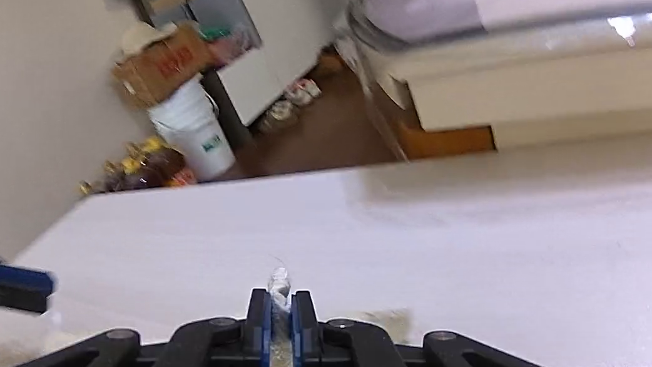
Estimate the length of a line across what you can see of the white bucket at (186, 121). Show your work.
Actual size ≈ 45.6 cm
Opposite edges: (171, 96), (223, 172)
Size in pixels = √((223 − 171)² + (172 − 96)²) = 92 px
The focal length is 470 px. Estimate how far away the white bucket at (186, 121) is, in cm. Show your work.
Distance = focal length × actual size / size in pixels = 470 × 45.6 / 92 = 233.0 cm
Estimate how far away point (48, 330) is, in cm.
36.2
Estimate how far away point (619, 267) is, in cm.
17.6
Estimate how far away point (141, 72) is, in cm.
202.2
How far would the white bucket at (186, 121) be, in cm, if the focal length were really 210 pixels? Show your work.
Distance = focal length × actual size / size in pixels = 210 × 45.6 / 92 = 104.1 cm
